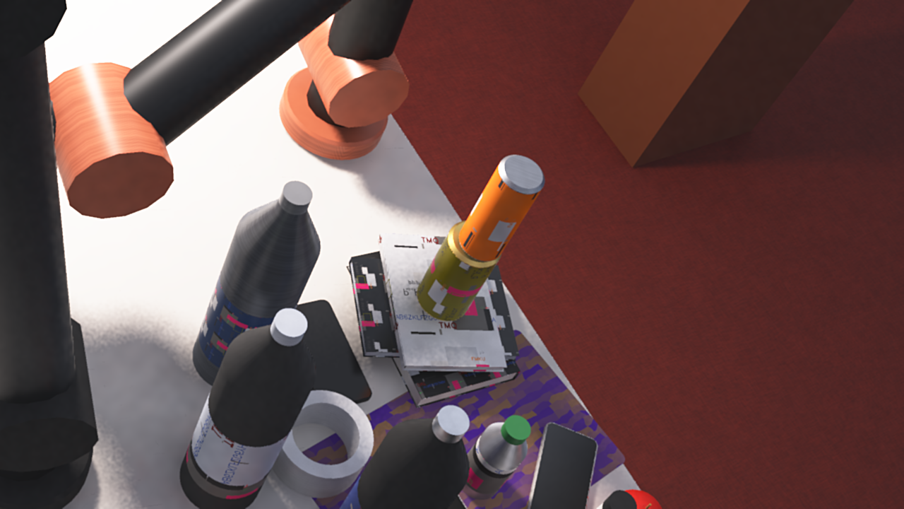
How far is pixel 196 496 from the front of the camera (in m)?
1.365

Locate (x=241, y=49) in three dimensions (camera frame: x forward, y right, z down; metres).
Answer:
(1.363, -0.219, -0.213)

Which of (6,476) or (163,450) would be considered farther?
(163,450)

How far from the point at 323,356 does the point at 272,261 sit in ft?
0.877

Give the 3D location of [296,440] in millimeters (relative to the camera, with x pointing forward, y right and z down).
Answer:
(1464, -174, 208)

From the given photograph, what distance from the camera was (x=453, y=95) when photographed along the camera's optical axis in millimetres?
2952

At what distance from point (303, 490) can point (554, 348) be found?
1.261 m

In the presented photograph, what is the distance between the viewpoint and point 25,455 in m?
1.215

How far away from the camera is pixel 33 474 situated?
1.288 meters

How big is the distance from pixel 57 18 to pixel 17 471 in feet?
1.974

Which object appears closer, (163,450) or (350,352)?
(163,450)

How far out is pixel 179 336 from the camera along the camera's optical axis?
1491mm

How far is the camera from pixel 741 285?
9.555 feet

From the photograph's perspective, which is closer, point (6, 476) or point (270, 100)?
point (6, 476)

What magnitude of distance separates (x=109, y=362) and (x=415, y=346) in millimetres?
348

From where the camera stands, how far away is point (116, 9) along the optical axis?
5.745ft

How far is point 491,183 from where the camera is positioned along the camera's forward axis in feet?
4.623
